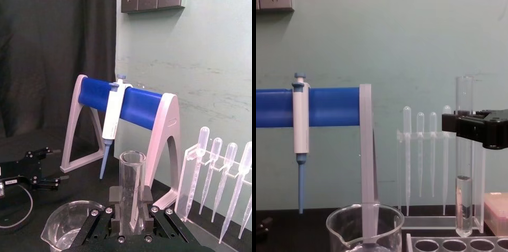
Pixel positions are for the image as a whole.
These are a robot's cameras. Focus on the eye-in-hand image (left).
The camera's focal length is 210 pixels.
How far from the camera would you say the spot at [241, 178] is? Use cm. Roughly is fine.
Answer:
approx. 32 centimeters
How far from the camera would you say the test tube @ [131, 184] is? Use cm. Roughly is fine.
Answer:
approx. 14 centimeters
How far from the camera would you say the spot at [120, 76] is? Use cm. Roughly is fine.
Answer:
approx. 42 centimeters
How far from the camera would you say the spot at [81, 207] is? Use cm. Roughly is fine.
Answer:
approx. 34 centimeters
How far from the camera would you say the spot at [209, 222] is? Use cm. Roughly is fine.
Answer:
approx. 46 centimeters
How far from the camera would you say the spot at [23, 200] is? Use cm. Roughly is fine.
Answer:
approx. 48 centimeters
